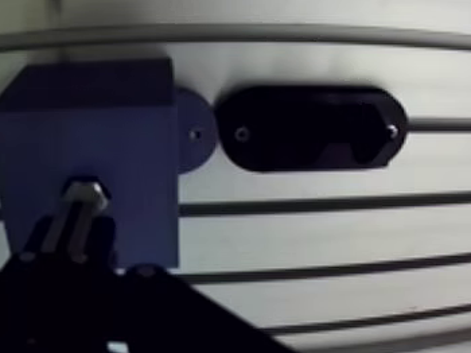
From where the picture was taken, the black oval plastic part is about 26cm away.
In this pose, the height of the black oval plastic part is 4cm.
